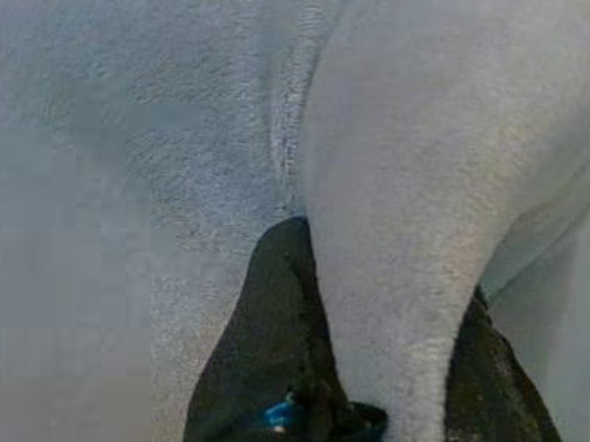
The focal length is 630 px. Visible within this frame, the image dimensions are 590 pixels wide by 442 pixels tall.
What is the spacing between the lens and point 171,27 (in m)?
0.101

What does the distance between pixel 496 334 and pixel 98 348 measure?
2.29 inches

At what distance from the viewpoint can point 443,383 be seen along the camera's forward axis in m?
0.060

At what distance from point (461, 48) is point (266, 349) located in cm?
4.3

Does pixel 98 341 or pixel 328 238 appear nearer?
pixel 328 238

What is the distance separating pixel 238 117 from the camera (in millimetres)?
99

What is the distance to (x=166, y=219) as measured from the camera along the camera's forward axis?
10.2 cm

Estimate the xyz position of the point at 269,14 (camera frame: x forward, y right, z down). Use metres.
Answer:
(0.098, -0.004, -0.033)

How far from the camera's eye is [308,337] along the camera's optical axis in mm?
63

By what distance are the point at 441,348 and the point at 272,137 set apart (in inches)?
1.85

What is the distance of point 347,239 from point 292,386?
0.057ft

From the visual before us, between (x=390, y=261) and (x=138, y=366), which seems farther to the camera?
(x=138, y=366)

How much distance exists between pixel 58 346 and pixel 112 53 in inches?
1.86

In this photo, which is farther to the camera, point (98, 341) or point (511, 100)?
point (98, 341)

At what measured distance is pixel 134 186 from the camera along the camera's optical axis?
0.340 ft

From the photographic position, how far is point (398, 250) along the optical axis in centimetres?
6.5

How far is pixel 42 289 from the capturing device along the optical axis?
9.9 cm

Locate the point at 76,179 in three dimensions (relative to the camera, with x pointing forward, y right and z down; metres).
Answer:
(0.105, -0.036, -0.007)

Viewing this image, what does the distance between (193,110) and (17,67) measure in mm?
32

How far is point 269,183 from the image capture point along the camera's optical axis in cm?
9.8

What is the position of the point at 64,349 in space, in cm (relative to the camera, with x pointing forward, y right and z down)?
(9.4, -3.4, 1.9)
